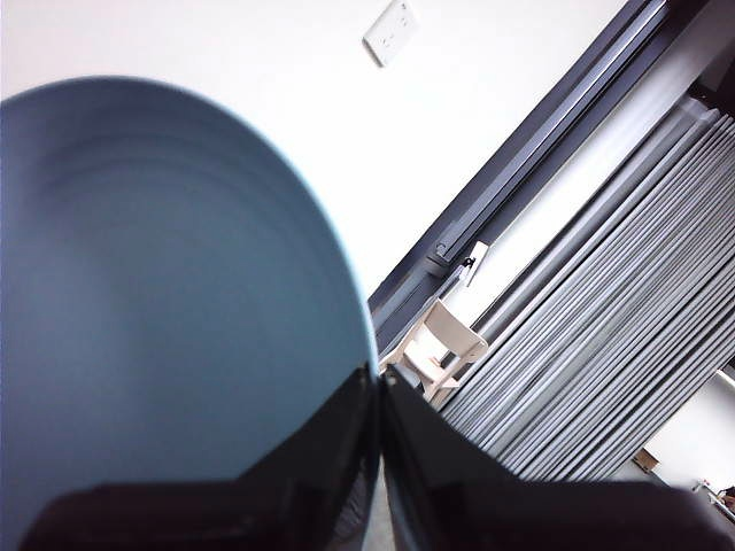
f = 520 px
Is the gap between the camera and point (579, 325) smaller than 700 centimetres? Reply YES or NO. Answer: YES.
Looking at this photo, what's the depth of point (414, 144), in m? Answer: Depth: 1.137 metres.
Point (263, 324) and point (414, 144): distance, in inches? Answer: It's about 40.2 inches.
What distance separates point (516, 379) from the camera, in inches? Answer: 133.0 inches from the camera.
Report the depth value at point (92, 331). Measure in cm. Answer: Its depth is about 18.1 centimetres.
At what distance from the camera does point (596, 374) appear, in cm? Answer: Close to 322.1 centimetres.
